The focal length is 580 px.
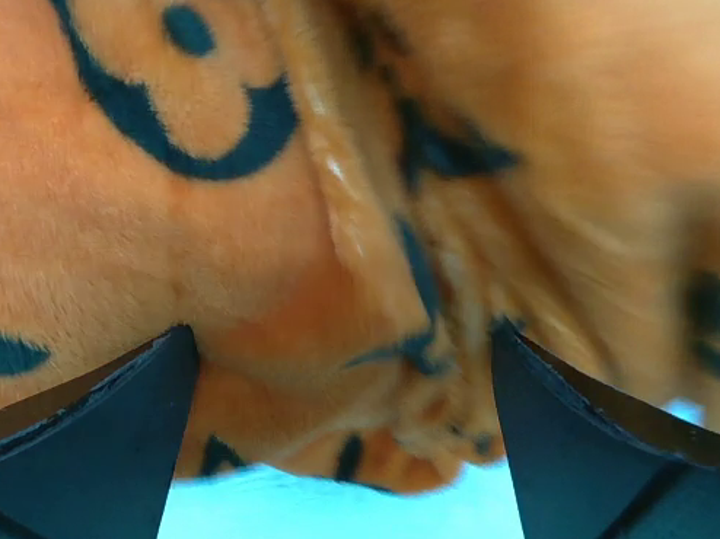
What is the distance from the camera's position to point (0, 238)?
13.3cm

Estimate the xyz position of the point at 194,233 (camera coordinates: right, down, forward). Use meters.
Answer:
(-0.040, -0.009, 0.138)

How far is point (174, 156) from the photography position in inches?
5.38

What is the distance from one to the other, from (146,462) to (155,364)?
19 mm

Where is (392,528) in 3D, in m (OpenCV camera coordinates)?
(0.018, 0.141, 0.308)

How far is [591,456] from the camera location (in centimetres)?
8.2

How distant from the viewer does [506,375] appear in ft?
0.433

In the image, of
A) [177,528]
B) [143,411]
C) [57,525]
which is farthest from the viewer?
[177,528]

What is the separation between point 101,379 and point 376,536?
24.4 centimetres

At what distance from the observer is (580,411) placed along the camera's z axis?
0.089 meters

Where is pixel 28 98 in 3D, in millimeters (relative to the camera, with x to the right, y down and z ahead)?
(-78, -41, 135)

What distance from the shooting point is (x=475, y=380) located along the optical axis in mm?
158

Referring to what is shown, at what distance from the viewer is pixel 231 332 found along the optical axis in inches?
5.77

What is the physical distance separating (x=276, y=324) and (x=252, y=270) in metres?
0.015

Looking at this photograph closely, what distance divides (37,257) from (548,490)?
12.3 cm

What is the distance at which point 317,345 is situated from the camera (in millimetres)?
145

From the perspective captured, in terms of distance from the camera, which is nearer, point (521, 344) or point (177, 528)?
point (521, 344)

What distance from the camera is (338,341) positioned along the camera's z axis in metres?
0.144

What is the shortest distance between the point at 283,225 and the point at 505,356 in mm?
62

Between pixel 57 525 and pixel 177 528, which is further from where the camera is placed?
pixel 177 528

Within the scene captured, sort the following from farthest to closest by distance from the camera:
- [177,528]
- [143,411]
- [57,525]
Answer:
1. [177,528]
2. [143,411]
3. [57,525]

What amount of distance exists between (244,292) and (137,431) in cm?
4.4
